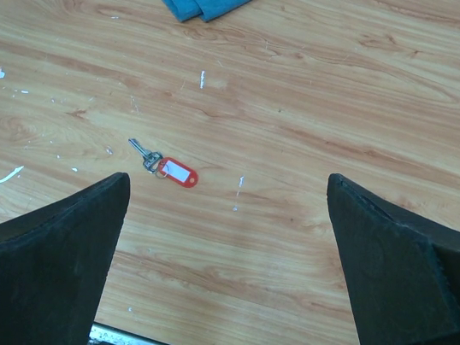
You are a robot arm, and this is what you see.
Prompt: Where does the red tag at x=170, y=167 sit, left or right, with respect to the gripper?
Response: left

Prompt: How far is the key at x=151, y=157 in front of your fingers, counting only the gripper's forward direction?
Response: ~15.3 cm

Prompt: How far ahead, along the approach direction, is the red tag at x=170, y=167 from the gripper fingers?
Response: ~14.1 cm

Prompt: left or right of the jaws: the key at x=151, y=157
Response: left

